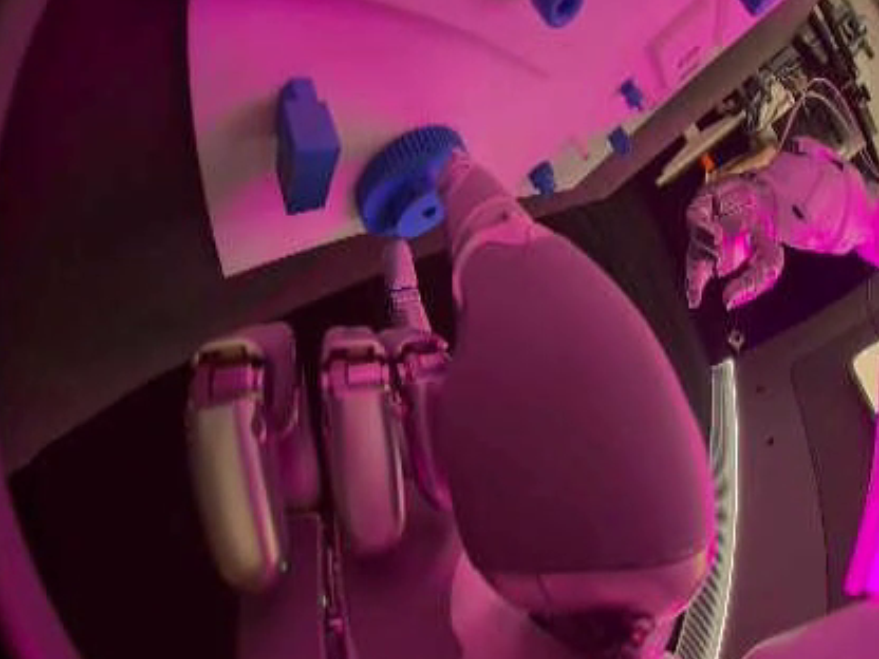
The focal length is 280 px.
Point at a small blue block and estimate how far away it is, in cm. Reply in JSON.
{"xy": [307, 144], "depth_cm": 5.7}
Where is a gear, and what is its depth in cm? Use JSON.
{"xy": [410, 182], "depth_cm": 11.5}
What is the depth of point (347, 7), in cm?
5.4
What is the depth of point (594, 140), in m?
0.252
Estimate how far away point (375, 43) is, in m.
0.067
